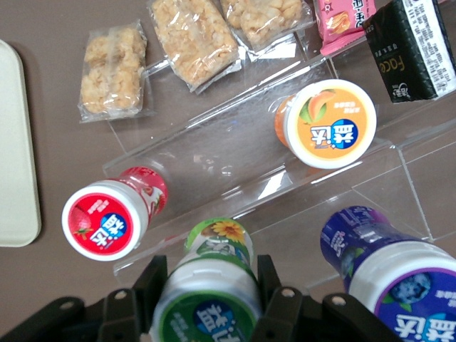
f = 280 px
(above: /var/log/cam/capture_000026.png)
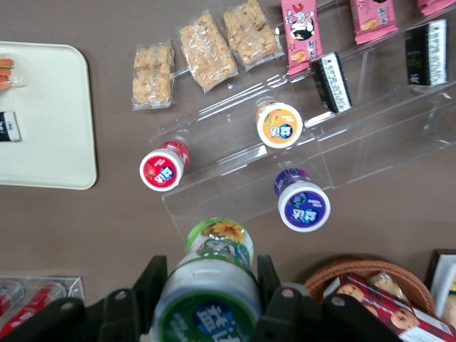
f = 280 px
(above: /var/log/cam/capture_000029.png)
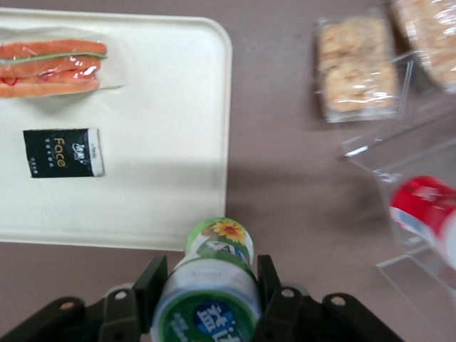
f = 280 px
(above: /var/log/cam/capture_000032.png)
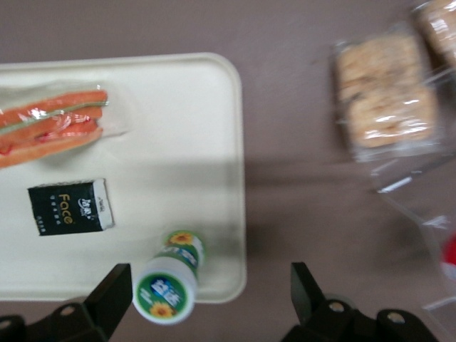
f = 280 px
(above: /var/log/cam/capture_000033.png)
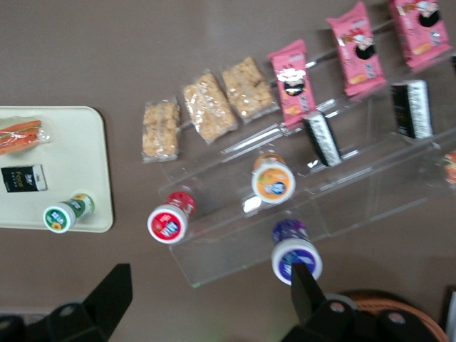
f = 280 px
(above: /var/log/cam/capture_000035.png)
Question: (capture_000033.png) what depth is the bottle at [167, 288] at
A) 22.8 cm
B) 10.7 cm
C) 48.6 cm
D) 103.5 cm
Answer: A

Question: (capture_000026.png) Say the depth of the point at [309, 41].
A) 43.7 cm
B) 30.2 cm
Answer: B

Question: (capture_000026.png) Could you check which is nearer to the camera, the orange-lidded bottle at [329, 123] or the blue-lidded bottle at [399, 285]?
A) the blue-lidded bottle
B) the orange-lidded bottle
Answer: A

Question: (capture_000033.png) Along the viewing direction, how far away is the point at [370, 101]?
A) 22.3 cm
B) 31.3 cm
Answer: A

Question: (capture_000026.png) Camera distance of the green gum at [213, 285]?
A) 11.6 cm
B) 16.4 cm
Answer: A

